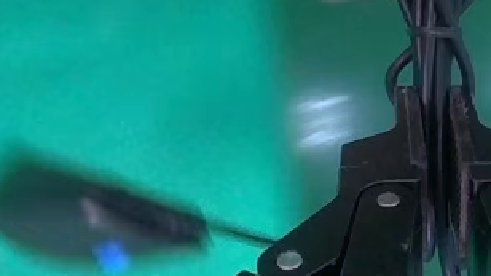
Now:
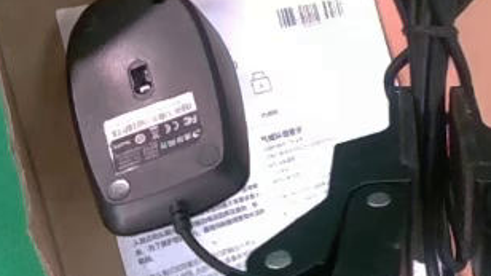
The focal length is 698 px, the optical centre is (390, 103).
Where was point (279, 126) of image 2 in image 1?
out of view
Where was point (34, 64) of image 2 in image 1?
out of view
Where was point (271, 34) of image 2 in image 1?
out of view
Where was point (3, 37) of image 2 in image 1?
out of view
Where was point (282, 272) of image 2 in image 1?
on the gripper
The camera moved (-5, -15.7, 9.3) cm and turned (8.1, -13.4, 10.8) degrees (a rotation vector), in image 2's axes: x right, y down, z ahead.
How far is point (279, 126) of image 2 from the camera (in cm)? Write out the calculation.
Same point in image 1: out of view, so can't triangulate
Depth by eye ≈ 32.3 cm
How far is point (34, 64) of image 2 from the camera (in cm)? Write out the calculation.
Same point in image 1: out of view, so can't triangulate
Depth by eye ≈ 27.7 cm
